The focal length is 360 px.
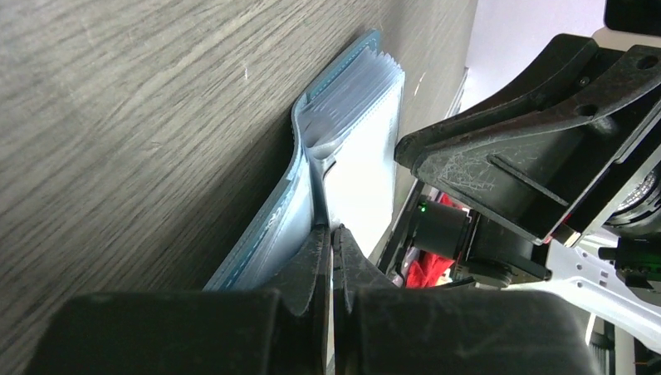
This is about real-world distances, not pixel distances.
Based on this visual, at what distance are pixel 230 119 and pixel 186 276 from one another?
4.6 centimetres

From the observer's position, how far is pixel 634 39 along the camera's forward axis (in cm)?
18.5

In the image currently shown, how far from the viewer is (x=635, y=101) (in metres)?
0.155

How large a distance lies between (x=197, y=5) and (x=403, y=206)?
1.185ft

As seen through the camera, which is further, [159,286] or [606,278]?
[606,278]

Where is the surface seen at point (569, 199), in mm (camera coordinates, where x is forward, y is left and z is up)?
(167, -113, -6)

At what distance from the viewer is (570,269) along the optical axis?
36.9 cm

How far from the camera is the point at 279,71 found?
0.376 ft

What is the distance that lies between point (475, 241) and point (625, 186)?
0.230 m

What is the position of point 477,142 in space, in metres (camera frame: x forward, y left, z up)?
(0.154, -0.063, 0.019)

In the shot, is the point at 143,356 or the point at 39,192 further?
the point at 39,192

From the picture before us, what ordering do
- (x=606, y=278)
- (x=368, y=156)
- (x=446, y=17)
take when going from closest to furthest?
(x=368, y=156) < (x=446, y=17) < (x=606, y=278)

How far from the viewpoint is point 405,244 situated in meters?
0.423

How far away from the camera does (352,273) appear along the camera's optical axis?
9.0cm

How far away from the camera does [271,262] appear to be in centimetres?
11.4

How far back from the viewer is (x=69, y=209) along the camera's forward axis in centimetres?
6.7

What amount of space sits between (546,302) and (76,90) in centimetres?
7.6

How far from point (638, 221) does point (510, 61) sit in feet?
1.392

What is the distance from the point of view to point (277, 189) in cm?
11.2

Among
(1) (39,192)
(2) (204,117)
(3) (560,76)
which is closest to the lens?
(1) (39,192)

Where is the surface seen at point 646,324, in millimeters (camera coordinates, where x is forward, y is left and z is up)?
(365, -329, -143)

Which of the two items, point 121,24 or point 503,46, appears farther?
point 503,46
